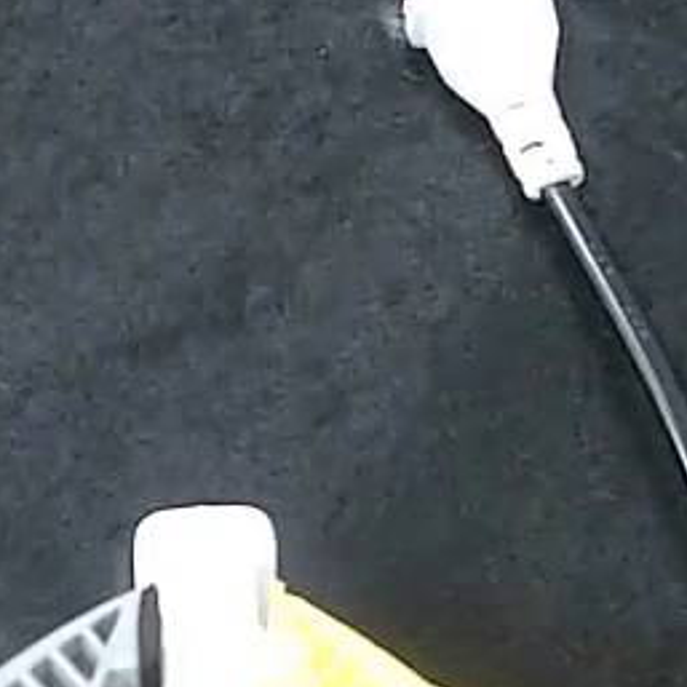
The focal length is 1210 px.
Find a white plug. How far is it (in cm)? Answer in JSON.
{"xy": [485, 20], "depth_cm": 19.6}
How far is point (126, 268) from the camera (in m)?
0.199
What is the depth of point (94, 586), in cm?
18.4
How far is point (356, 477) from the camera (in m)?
0.188
